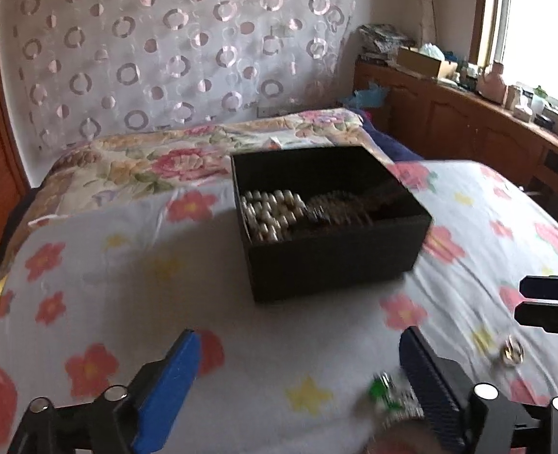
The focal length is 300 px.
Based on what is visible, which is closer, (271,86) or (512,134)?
(512,134)

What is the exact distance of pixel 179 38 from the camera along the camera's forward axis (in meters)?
1.495

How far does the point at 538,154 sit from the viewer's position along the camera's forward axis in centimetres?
88.3

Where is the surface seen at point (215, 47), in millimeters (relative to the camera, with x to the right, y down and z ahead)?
(-420, -1137, 1617)

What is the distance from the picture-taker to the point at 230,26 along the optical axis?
5.103ft

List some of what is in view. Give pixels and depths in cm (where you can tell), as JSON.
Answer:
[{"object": "black jewelry box", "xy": [329, 224]}, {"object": "small ring", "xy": [512, 352]}, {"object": "patterned curtain", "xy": [175, 33], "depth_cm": 146.8}, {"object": "wooden ledge", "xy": [496, 117], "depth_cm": 105.4}]

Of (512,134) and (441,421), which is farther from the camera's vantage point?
(512,134)

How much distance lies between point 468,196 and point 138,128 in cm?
194.1

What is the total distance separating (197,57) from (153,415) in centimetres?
197.5

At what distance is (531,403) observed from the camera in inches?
4.72

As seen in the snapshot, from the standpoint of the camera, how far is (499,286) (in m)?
0.206

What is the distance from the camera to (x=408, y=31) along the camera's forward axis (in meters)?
1.711

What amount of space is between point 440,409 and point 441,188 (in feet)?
1.075

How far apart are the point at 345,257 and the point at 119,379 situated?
0.166 meters

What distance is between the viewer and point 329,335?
180 millimetres

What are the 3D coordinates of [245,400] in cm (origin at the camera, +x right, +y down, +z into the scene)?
(-2.0, 9.6, 14.5)

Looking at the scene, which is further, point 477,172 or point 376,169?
point 477,172

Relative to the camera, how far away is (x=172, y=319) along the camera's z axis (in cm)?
18.8
